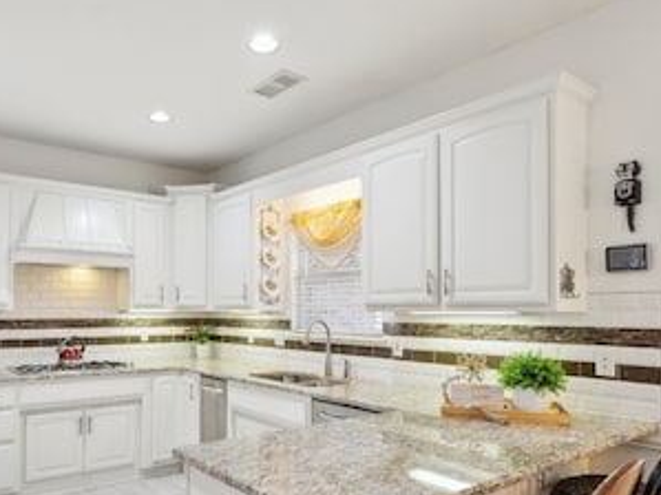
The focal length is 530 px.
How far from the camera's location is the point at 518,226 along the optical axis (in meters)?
2.61

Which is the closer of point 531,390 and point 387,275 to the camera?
point 531,390

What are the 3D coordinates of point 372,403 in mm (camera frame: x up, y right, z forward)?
(-836, 197, 2767)

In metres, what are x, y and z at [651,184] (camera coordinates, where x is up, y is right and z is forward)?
(0.23, 1.30, 2.55)

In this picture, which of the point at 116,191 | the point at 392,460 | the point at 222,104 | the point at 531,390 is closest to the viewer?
the point at 392,460

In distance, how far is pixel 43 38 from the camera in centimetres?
260

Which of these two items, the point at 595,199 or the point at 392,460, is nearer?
the point at 392,460

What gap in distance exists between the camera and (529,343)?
2.84 m

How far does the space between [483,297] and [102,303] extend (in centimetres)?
318

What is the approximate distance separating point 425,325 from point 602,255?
1.05m

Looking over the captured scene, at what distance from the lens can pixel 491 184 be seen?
2.70m

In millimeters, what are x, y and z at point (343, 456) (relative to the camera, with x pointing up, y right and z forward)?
(-653, 30, 1589)

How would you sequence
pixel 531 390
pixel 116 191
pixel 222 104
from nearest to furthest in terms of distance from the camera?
1. pixel 531 390
2. pixel 222 104
3. pixel 116 191

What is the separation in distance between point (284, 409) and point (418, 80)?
2168 mm

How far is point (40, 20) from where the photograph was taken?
2.45 metres

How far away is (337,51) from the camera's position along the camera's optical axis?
3.01m

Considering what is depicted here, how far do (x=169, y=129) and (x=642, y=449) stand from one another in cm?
348

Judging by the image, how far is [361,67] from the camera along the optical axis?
3210 mm

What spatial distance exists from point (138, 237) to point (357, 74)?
2258 mm

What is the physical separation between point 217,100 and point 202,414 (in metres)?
2.36

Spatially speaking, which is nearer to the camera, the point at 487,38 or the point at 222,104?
the point at 487,38

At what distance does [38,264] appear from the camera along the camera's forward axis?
387 cm

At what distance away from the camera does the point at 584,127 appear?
108 inches
